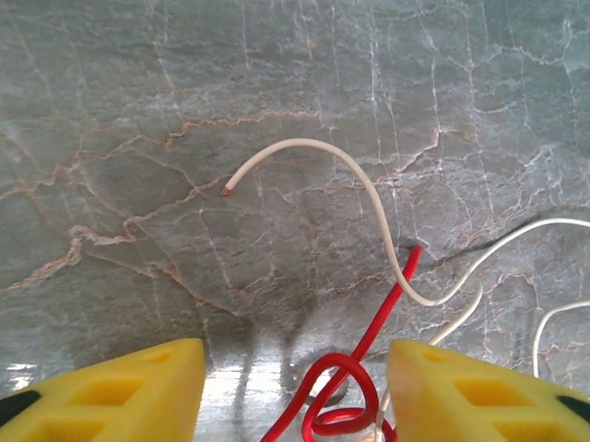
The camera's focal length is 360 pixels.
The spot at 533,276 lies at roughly 0.136m from the camera.
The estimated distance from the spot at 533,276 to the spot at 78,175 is 0.154m.
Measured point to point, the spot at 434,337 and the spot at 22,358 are 0.120m apart.
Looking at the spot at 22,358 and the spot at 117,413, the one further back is the spot at 22,358.
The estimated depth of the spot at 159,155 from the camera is 0.089m.
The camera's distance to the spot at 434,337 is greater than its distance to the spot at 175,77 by 0.036m.
